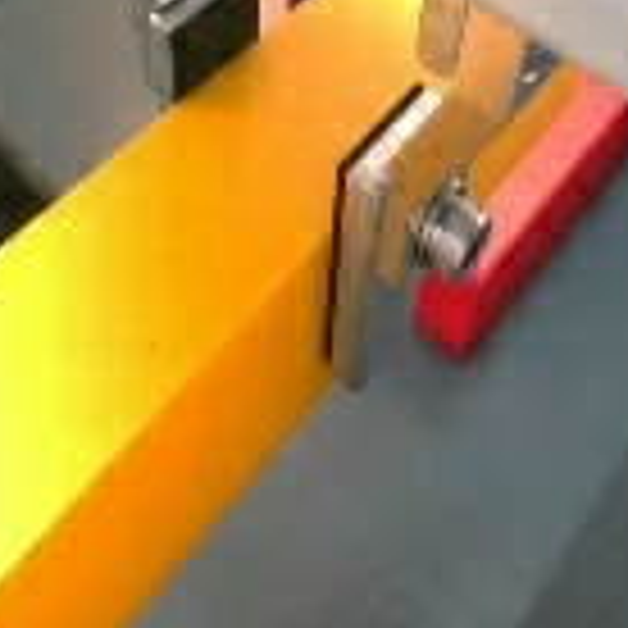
**Question:** I'm wondering how far pixel column 375, row 197 is from pixel column 339, row 407. Answer in inches.
**Answer:** A string stretched from pixel column 339, row 407 to pixel column 375, row 197 would measure 10.9 inches.

**Question:** camera distance: pixel column 602, row 311 less than pixel column 29, row 411? True or false?
**Answer:** False.

**Question:** What's the length of the vector from pixel column 284, row 261 to pixel column 571, row 566? Answer in inches.
**Answer:** In the real scene, pixel column 284, row 261 and pixel column 571, row 566 are separated by 10.5 inches, point to point.

**Question:** Judging from the image, how far is pixel column 29, row 411 from pixel column 88, row 216? Answer in inches.
**Answer:** The segment joining pixel column 29, row 411 and pixel column 88, row 216 has a length of 1.3 inches.

**Question:** Which of pixel column 375, row 197 and pixel column 339, row 407 is the camera farther from?
**Answer:** Of pixel column 375, row 197 and pixel column 339, row 407, the one sitting further away is pixel column 339, row 407.

**Question:** Looking at this photo, would you say pixel column 284, row 261 is nearer to the camera than pixel column 571, row 566? True or false?
**Answer:** True.

